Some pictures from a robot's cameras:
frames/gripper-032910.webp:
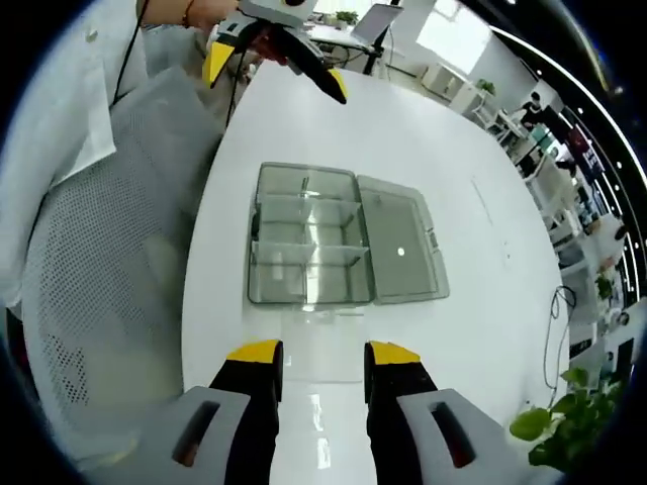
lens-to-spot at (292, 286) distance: 0.22 m
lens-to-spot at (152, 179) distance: 0.18 m
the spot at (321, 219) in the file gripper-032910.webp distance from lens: 0.27 m
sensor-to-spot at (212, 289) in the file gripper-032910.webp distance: 0.20 m
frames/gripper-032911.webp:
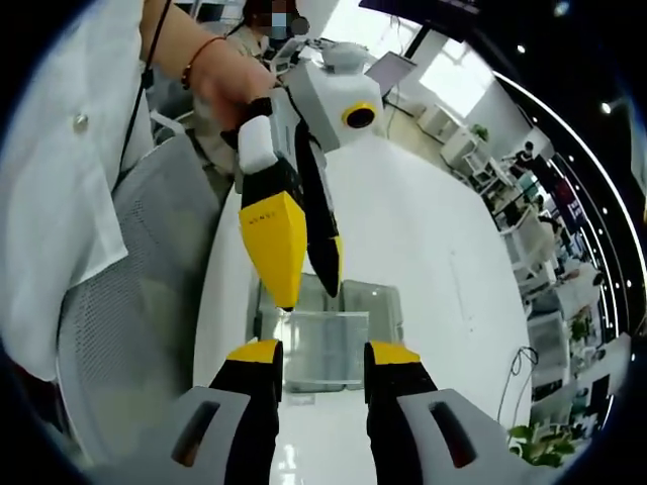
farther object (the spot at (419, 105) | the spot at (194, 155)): the spot at (419, 105)
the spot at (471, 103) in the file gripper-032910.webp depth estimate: 2.21 m
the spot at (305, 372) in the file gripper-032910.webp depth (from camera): 0.19 m
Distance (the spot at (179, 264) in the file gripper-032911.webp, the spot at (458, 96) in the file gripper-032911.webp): 5.66 m
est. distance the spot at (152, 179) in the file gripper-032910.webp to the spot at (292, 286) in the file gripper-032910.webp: 0.21 m
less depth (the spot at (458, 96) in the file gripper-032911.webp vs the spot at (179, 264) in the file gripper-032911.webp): the spot at (179, 264) in the file gripper-032911.webp
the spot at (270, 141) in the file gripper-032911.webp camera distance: 0.09 m
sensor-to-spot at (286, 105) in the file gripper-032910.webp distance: 0.37 m
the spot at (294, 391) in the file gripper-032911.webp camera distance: 0.21 m
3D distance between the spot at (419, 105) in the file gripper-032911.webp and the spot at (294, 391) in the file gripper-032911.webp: 5.32 m
